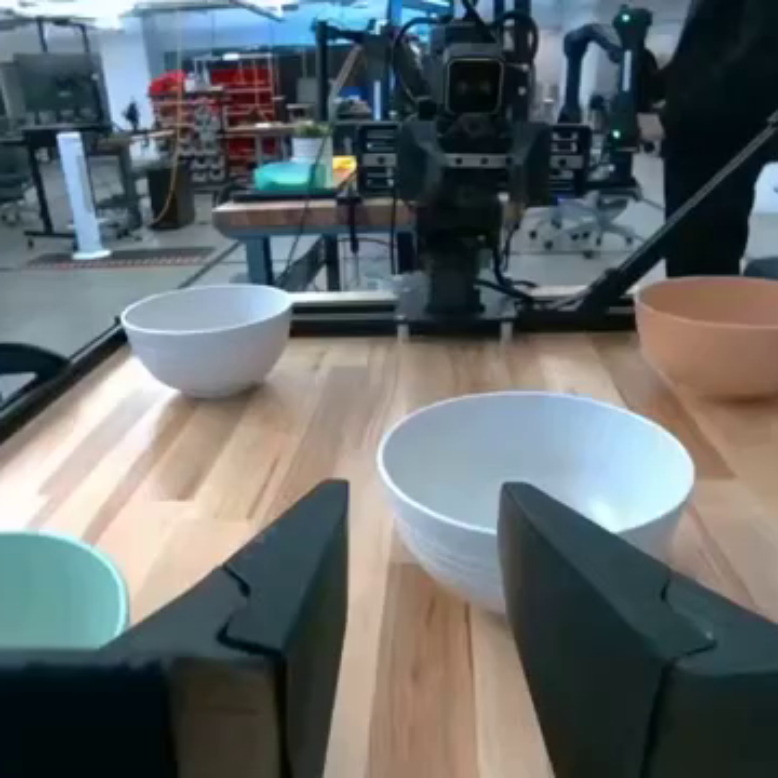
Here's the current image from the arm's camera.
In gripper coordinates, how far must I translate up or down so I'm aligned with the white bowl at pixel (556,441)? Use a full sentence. For the arm to point straight at the white bowl at pixel (556,441), its up/down shift in the gripper's frame is 118 millimetres down.
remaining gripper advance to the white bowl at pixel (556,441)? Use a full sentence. In the pointing direction, the distance still to close between the jaws and the white bowl at pixel (556,441) is 297 millimetres.
